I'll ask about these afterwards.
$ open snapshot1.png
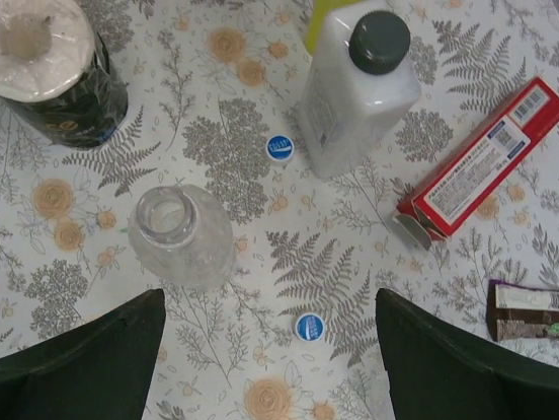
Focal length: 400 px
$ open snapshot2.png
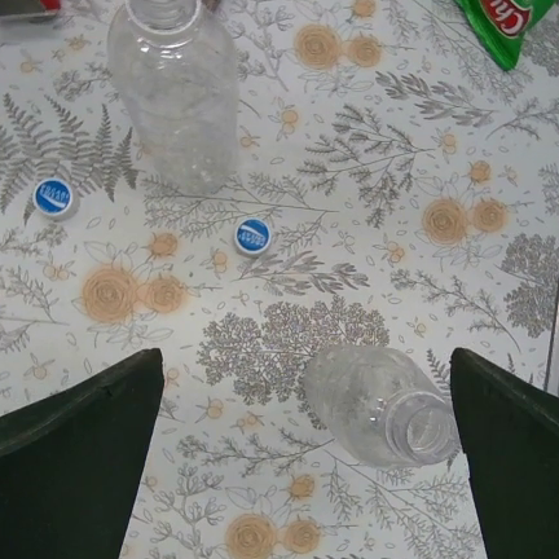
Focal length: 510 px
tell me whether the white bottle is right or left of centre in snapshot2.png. left
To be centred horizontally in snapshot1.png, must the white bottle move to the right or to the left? left
